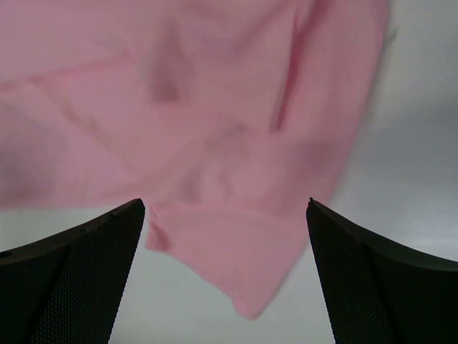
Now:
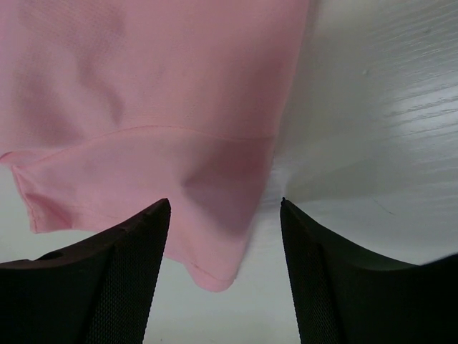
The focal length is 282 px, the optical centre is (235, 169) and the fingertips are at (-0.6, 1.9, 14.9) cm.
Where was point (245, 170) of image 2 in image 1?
[288, 246]
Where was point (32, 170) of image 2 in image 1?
[162, 211]
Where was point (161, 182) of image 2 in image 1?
[235, 240]
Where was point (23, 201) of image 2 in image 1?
[147, 227]
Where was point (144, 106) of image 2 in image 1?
[244, 198]
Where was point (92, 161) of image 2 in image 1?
[199, 217]
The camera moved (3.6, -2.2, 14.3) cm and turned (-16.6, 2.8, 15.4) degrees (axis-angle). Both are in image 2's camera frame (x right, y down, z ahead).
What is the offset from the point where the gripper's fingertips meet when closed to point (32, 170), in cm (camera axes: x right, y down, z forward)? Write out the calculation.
Match in image 1: (162, 211)
Lens distortion: small
Corrected for the turn = (162, 211) rotated by (16.6, -2.8, -15.4) degrees = (151, 150)
Disparity in x = 151 - 32 = 119 px
Pixels from centre = 151 - 235 = -84 px
Depth = (focal length × move right - pixels from centre × move ahead) / disparity = (282 × 3.6 - (-84) × 14.3) / 119 = (1015.2 - (-1201.2)) / 119 = 2216.4 / 119 = 18.6 cm
Right of the camera ≈ -13.6 cm
Down from the camera ≈ 0.1 cm
Offset = (right, down, depth) - fingertips = (-13.6, 0.1, 18.6) - (-0.6, 1.9, 14.9) = (-13.0, -1.8, 3.7) cm
Between the fingers? no
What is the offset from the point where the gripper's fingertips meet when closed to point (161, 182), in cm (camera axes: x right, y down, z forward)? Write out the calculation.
Match in image 1: (235, 240)
Lens distortion: small
Corrected for the turn = (235, 240) rotated by (16.6, -2.8, -15.4) degrees = (229, 157)
Disparity in x = 229 - 161 = 68 px
Pixels from centre = 229 - 235 = -6 px
Depth = (focal length × move right - pixels from centre × move ahead) / disparity = (282 × 3.6 - (-6) × 14.3) / 68 = (1015.2 - (-85.8)) / 68 = 1101 / 68 = 16.2 cm
Right of the camera = (x - centre x) × depth / focal length = (161 - 235) × 16.2 / 282 = -4.3 cm
Down from the camera = (y - centre y) × depth / focal length = (182 - 169) × 16.2 / 282 = 0.7 cm
Offset = (right, down, depth) - fingertips = (-4.3, 0.7, 16.2) - (-0.6, 1.9, 14.9) = (-3.7, -1.2, 1.3) cm
Between the fingers? no
